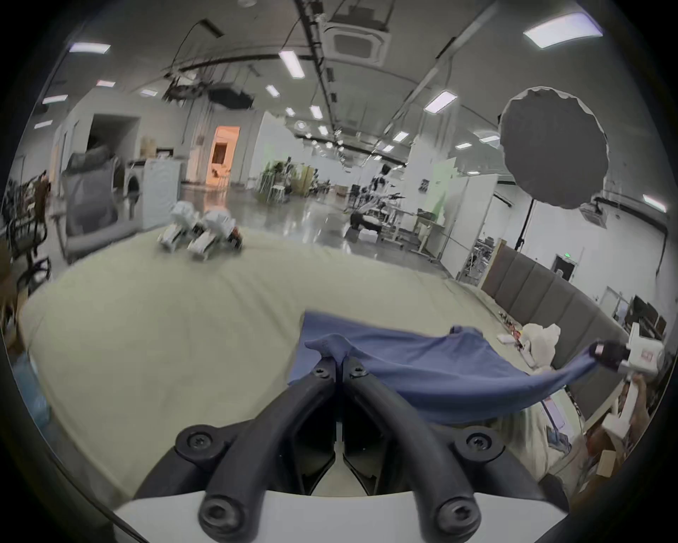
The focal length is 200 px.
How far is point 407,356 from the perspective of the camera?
1.481 feet

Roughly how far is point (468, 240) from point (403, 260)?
1109 millimetres

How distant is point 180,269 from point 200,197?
5.06 meters

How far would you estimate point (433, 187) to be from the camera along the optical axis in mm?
3878

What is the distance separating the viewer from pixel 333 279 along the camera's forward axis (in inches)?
29.86

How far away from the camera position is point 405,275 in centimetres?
101.4

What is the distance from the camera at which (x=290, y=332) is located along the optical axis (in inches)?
17.26

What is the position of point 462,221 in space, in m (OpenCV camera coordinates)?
(2.096, -0.859, 2.954)

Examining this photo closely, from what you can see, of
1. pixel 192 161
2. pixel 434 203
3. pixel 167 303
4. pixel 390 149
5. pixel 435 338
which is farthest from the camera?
pixel 390 149

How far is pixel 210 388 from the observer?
0.25 meters

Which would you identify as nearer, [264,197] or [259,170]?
[264,197]

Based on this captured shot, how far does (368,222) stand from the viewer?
3.99m

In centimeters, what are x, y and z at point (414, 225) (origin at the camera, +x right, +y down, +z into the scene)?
(187.6, -115.6, 469.9)

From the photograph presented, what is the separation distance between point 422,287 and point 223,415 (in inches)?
36.37

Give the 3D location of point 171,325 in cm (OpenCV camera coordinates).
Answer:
(-36.6, 11.6, 32.7)

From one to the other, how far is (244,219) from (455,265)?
357.8 centimetres

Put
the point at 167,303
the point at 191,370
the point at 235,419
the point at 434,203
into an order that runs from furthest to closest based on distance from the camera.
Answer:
the point at 434,203
the point at 167,303
the point at 191,370
the point at 235,419

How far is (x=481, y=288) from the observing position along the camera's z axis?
1166 millimetres

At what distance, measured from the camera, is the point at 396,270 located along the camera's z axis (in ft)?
3.44

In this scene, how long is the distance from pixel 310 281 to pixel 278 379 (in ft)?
1.35

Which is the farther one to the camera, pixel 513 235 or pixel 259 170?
pixel 513 235

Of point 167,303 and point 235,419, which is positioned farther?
point 167,303

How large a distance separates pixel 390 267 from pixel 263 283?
27.55 inches
